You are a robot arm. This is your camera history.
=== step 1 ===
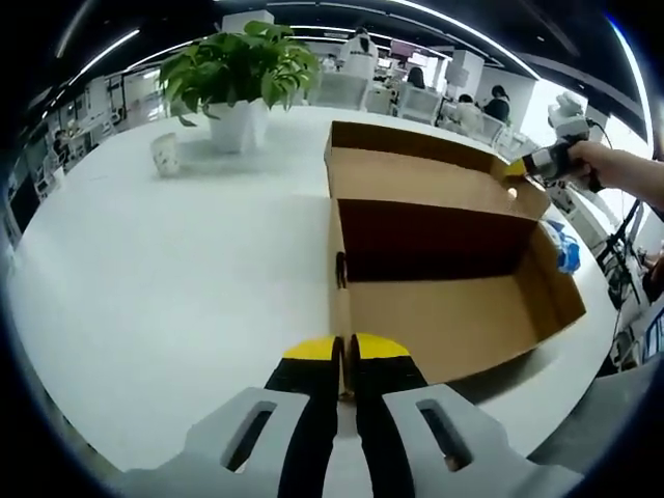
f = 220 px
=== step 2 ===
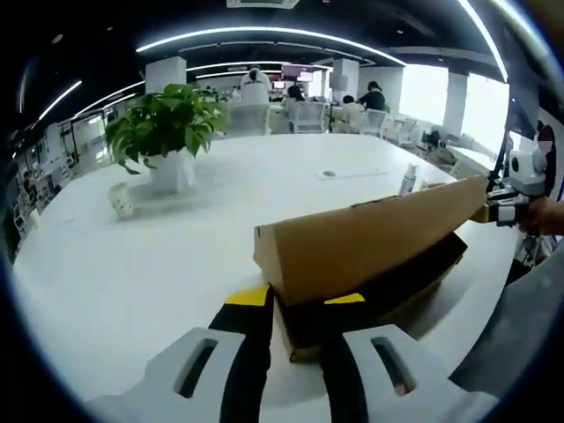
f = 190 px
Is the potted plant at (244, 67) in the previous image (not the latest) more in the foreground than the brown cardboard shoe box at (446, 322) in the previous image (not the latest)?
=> No
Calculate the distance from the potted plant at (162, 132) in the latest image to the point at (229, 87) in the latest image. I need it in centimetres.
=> About 669.0 centimeters
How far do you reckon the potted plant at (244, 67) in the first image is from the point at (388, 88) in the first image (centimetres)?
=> About 299.1 centimeters
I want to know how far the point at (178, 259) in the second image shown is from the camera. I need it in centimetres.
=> About 28.0 centimeters
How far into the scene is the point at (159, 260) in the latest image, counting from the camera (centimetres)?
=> About 27.1 centimeters
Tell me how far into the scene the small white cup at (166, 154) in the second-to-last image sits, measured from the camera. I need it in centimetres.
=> About 32.1 centimeters
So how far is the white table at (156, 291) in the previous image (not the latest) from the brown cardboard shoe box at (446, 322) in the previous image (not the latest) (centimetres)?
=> About 32.8 centimeters
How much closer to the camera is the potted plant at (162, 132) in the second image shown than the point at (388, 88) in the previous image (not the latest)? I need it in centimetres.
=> 216.0 centimeters
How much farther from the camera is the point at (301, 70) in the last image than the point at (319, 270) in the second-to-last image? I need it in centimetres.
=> 256.6 centimeters
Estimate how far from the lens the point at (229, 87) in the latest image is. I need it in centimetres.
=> About 542.3 centimeters
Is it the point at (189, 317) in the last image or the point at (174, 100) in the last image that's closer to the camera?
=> The point at (189, 317) in the last image
